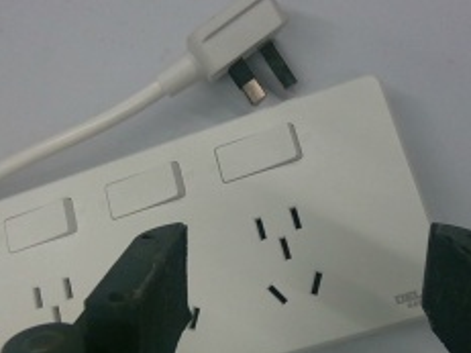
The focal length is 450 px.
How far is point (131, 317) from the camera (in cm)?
6.9
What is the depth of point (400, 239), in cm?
14.4
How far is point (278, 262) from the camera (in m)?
0.151
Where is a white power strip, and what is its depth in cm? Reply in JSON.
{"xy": [286, 184], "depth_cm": 15.3}
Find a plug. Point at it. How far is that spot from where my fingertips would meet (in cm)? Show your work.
Where the fingertips would meet: pixel (301, 253), depth ≈ 11.2 cm
Plug: pixel (235, 35), depth ≈ 15.5 cm
Ahead = object depth − fingertip depth = 15.5 − 11.2 = 4.3 cm
Right of the fingertips ≈ -2.0 cm
Down from the fingertips ≈ -7.4 cm
Total distance = √(ahead² + right² + down²) = √(4.3² + (-2.0)² + (-7.4)²) = 8.8 cm
